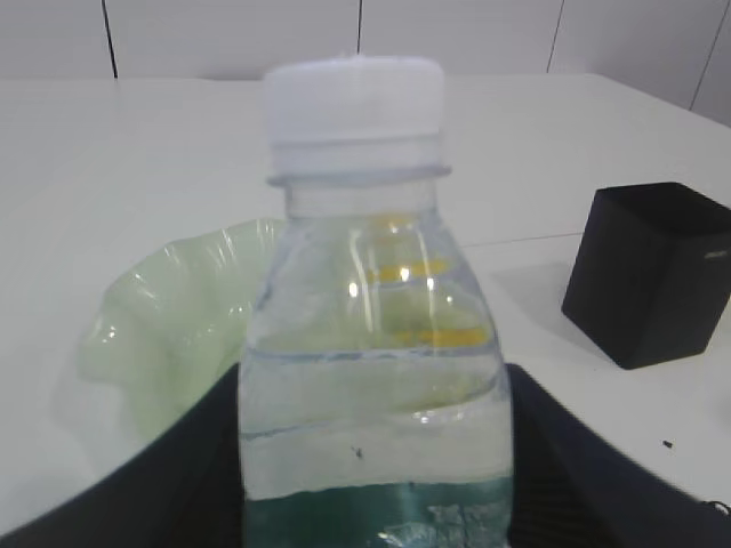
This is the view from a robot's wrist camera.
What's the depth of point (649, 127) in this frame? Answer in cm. 85.8 cm
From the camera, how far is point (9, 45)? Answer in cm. 81.0 cm
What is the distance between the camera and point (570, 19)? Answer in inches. 41.2 in
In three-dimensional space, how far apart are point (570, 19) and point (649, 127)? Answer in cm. 30.9 cm
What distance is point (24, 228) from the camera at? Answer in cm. 49.2 cm
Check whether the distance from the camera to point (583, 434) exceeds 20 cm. no
